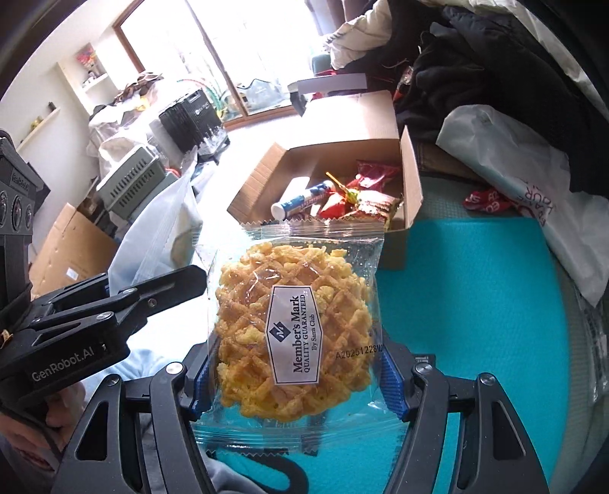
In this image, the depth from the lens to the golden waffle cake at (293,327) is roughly 8.7 centimetres.
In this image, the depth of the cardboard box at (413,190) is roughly 22.9 centimetres.
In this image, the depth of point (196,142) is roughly 154.9 centimetres.
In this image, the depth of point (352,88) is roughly 54.7 centimetres.
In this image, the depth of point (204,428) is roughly 7.4 centimetres.
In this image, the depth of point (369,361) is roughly 8.9 centimetres.
